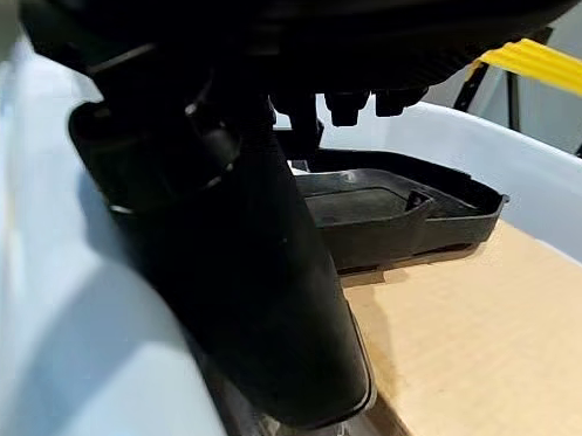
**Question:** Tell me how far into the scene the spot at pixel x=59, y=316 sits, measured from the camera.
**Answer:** 0.079 m from the camera.

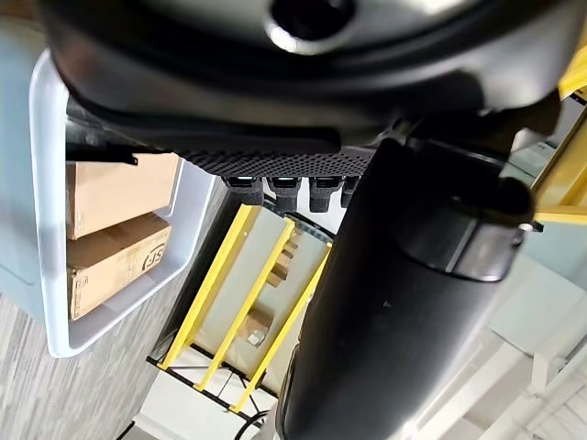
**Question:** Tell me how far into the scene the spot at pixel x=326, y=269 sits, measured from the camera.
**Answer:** 0.077 m from the camera.

